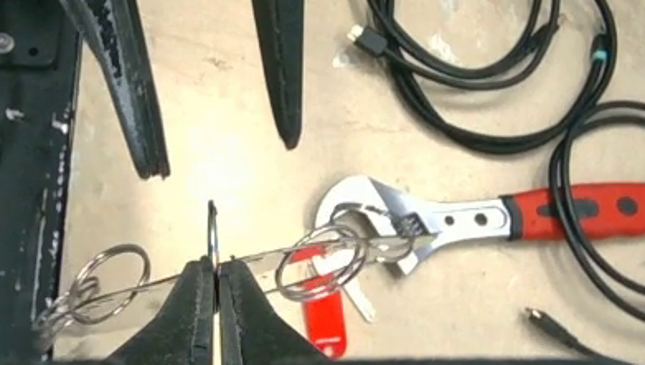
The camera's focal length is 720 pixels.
lens-to-spot at pixel (437, 4) distance:
52.2 cm.
the spot at pixel (281, 99) depth:
16.3 cm.
the spot at pixel (551, 199) range from camera:
47.3 cm.
depth of the spot at pixel (347, 167):
47.1 cm.
the spot at pixel (81, 184) depth estimate:
43.5 cm.
the spot at pixel (150, 296) observed depth:
42.4 cm.
camera range to the spot at pixel (226, 99):
46.9 cm.
straight-line distance the spot at pixel (150, 296) to the spot at pixel (81, 184):
8.3 cm.
